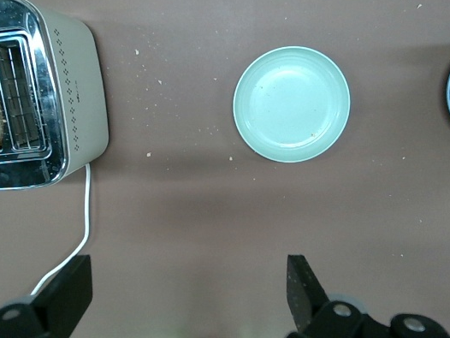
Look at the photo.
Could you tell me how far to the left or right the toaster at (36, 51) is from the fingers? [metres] Measured sideways from the fingers, the position of the toaster is 0.208 meters left.
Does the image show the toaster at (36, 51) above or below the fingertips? The toaster at (36, 51) appears above the fingertips in the image.
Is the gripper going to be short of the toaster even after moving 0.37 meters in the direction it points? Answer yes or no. No
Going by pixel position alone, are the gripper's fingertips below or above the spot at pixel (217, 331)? In the camera image, the gripper's fingertips are above the spot at pixel (217, 331).
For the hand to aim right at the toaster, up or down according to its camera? To face the toaster head-on, the arm should shift in its camera frame up.
